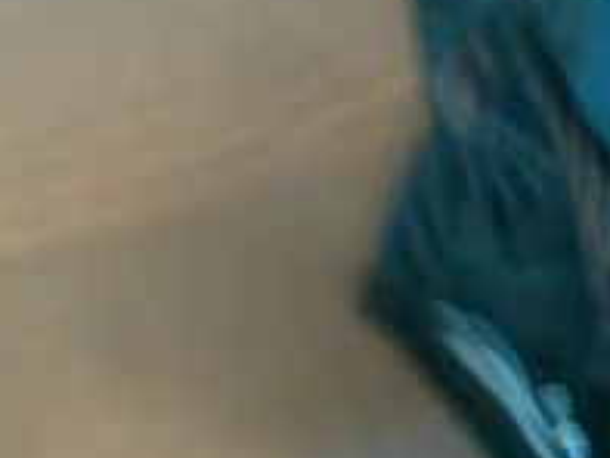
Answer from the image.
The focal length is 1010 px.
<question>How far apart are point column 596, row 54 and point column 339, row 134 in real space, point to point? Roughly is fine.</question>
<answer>118 mm</answer>
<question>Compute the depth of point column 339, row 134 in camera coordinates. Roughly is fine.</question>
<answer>459 mm</answer>
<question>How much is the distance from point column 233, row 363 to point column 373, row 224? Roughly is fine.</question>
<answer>84 mm</answer>
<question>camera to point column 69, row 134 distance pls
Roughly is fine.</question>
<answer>483 mm</answer>
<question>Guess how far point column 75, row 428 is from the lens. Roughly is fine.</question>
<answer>399 mm</answer>
